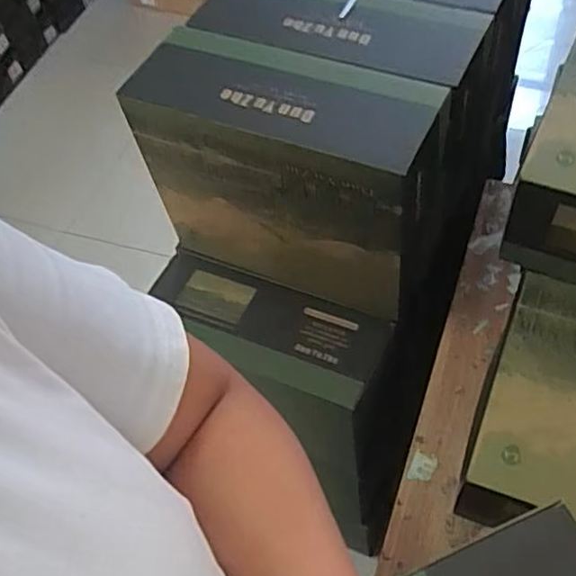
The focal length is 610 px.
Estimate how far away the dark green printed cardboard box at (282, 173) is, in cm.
73.0
